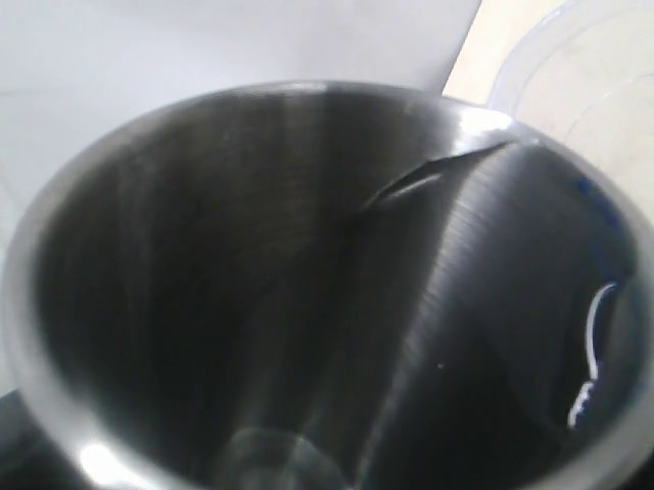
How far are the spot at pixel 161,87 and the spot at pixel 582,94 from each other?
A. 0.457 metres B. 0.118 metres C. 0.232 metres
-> C
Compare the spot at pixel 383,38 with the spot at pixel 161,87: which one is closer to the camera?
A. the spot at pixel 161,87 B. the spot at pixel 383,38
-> A
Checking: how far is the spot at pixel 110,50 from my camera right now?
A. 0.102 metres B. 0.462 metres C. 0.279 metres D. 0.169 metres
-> C
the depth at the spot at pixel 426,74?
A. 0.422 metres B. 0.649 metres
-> A
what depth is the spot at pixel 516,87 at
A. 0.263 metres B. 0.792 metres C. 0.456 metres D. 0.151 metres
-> D
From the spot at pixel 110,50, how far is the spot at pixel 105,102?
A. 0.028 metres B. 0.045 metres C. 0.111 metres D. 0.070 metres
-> A
